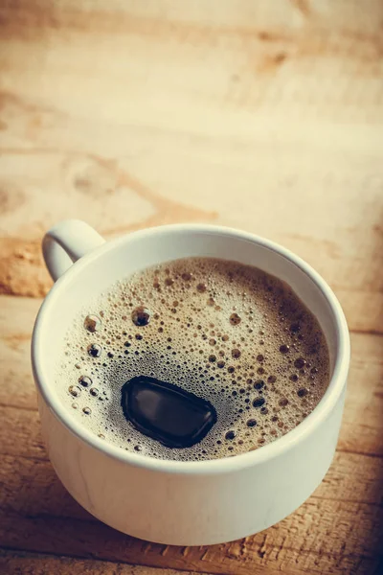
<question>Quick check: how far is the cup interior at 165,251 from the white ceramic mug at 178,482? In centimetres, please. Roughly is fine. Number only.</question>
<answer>9</answer>
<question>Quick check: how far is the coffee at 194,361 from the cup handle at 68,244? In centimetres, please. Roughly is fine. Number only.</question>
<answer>5</answer>
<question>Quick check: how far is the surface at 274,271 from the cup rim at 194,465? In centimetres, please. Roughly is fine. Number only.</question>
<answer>8</answer>
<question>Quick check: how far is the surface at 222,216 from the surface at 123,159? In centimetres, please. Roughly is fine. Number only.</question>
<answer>5</answer>
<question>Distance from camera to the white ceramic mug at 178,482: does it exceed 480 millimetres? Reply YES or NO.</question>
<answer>NO.</answer>
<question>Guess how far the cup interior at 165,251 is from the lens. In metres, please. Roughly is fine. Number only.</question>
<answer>0.37</answer>
